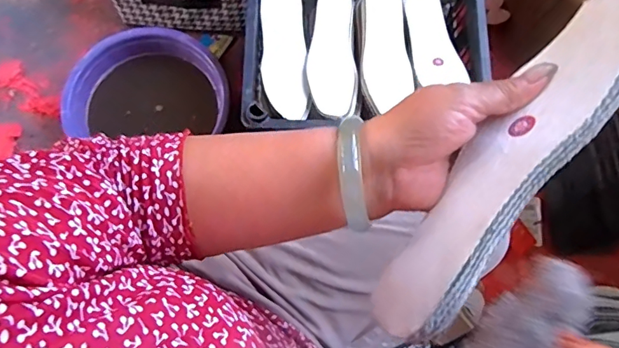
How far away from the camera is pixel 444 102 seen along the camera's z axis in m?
0.29

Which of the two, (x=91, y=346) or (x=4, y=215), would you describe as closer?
(x=91, y=346)

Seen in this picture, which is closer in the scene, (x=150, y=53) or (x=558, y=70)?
(x=558, y=70)

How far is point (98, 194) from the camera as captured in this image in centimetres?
29.2

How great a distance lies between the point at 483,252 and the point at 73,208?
230 mm

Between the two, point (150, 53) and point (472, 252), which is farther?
point (150, 53)

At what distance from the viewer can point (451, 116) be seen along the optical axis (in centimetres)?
28.5

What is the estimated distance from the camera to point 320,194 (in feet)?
0.99

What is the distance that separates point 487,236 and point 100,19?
100.7 centimetres

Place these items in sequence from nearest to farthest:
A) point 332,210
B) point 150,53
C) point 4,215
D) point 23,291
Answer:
1. point 23,291
2. point 4,215
3. point 332,210
4. point 150,53

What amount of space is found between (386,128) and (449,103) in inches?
1.52

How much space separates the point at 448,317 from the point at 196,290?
0.15m

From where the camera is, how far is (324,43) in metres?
0.74

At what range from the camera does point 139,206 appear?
0.31 m

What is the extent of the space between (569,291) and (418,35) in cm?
61.1

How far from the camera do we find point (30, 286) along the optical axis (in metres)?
0.20

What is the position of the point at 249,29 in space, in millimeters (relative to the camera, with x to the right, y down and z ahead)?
(-89, -210, 702)

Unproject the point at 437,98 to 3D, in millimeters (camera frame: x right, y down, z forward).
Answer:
(76, -44, 293)

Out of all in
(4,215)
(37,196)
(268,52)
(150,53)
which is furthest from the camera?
(150,53)

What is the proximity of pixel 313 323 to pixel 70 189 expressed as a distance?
25.6 cm

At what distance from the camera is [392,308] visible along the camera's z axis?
28.4 centimetres

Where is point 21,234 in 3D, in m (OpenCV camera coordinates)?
(-0.138, 0.029, 0.218)

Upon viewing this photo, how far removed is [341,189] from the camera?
29.7cm
